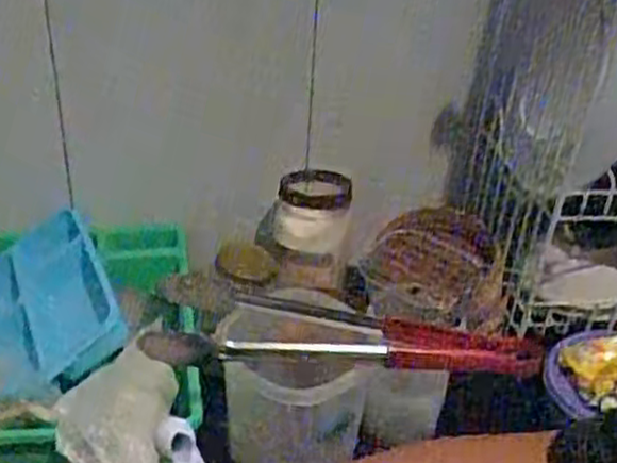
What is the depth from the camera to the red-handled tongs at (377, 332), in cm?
73.2
